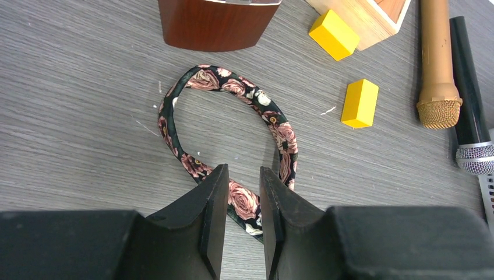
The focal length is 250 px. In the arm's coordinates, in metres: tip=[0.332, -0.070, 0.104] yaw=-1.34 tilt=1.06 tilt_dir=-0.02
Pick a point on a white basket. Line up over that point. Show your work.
White basket: pixel (486, 179)
Where the gripper would land: (203, 172)
Error right in the picture ≈ 0.441 m
Error up in the picture ≈ -0.010 m
Picture right, in the arm's axes = (cos(yaw), sin(yaw)) = (cos(-1.34), sin(-1.34)) = (0.229, -0.973)
Picture up, in the arm's axes = (-sin(yaw), cos(yaw)) = (0.973, 0.229)
Move = error right × picture right + error up × picture up = 0.441 × (0.229, -0.973) + (-0.010) × (0.973, 0.229) = (0.091, -0.431) m
Target = tip + move = (0.332, -0.070) + (0.091, -0.431) = (0.423, -0.501) m
Distance to move = √(0.091² + (-0.431)²) = 0.441 m
Already lined up (within 0.02 m)? 0.441 ≥ 0.02, so no
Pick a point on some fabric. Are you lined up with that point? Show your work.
Fabric: pixel (206, 78)
Where the gripper would land: (203, 172)
Error right in the picture ≈ -0.004 m
Error up in the picture ≈ 0.083 m
Picture right, in the arm's axes = (cos(yaw), sin(yaw)) = (cos(-1.34), sin(-1.34)) = (0.229, -0.973)
Picture up, in the arm's axes = (-sin(yaw), cos(yaw)) = (0.973, 0.229)
Move = error right × picture right + error up × picture up = -0.004 × (0.229, -0.973) + 0.083 × (0.973, 0.229) = (0.080, 0.023) m
Target = tip + move = (0.332, -0.070) + (0.080, 0.023) = (0.412, -0.047) m
Distance to move = √(0.080² + 0.023²) = 0.083 m
Lined up (within 0.02 m)? 0.083 ≥ 0.02, so no
